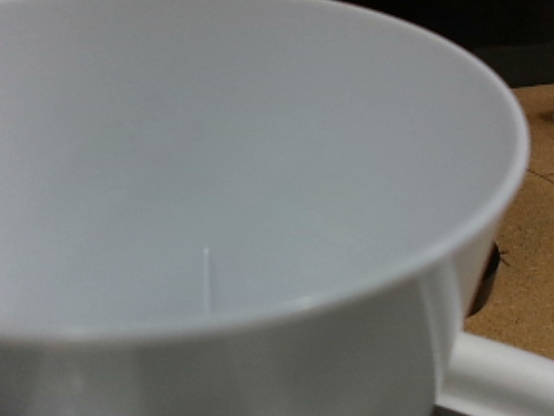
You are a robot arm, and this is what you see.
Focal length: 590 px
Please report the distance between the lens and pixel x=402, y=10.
About 331 mm from the camera.

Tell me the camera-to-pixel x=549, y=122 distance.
754 mm, roughly.

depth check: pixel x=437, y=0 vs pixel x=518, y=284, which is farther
I think pixel x=518, y=284.

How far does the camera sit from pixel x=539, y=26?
I'd estimate 319 mm.

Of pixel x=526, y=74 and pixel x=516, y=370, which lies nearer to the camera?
Looks like pixel x=516, y=370.

